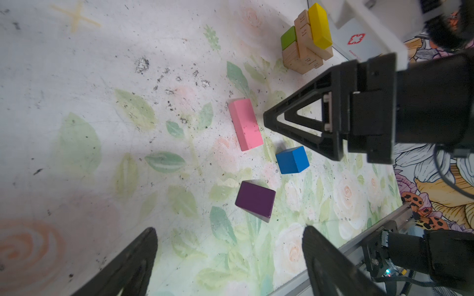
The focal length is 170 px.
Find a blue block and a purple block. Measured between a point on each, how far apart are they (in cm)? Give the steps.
Blue block: at (292, 158), depth ≈ 23.0 cm
Purple block: at (255, 197), depth ≈ 19.4 cm
Offset in the image plane ≈ 6.8 cm
Depth offset = 23.0 - 19.4 = 3.6 cm
Straight-line distance = √(offset in the image plane² + depth offset²) = √(6.8² + 3.6²) = 7.7 cm
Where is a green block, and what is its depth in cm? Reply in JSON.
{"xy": [288, 37], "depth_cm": 30.6}
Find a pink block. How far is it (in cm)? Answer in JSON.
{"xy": [249, 136], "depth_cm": 20.9}
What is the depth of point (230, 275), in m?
0.18
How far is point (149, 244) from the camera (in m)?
0.09
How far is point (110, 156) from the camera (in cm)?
14.0
